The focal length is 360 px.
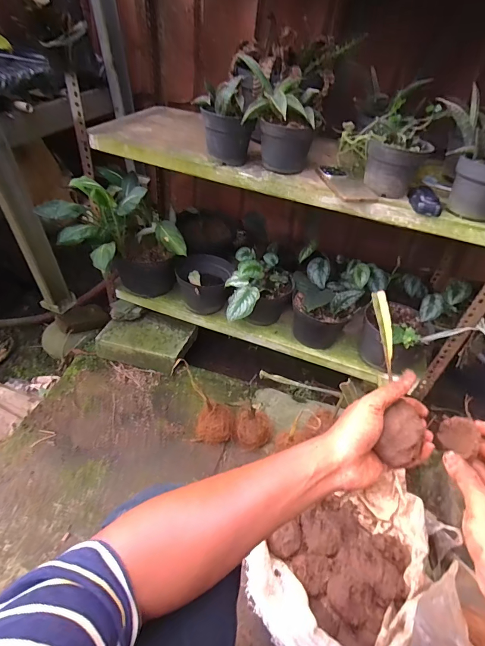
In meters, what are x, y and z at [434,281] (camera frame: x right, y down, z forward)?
(0.611, -0.132, 1.133)

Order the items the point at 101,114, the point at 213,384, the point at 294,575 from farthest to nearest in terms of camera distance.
the point at 101,114, the point at 213,384, the point at 294,575

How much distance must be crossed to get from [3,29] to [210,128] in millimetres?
663

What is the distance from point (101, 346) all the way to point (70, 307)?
250mm

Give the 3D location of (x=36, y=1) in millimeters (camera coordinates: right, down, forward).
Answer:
(-381, -595, 657)

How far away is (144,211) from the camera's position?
108.0cm

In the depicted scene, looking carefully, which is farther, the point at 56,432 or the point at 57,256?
the point at 57,256

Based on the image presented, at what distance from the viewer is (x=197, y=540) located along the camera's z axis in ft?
1.028

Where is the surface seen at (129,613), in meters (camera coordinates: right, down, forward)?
(-0.087, 0.223, 0.273)

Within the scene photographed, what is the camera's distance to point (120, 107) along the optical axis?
49.03 inches

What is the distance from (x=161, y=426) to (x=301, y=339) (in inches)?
18.23

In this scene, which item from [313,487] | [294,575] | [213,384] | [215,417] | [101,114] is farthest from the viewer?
[101,114]

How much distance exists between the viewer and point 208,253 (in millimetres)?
1290

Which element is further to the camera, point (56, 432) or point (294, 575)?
point (56, 432)

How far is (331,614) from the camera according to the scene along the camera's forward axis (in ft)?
2.183

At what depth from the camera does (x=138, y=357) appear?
1080mm

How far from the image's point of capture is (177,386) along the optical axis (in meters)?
1.081

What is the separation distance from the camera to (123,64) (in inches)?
47.20

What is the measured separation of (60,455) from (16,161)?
807 millimetres

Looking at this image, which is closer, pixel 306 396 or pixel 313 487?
pixel 313 487

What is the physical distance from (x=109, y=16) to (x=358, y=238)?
104.1 cm

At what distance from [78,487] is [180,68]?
1.268 m

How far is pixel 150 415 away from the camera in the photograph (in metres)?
0.993
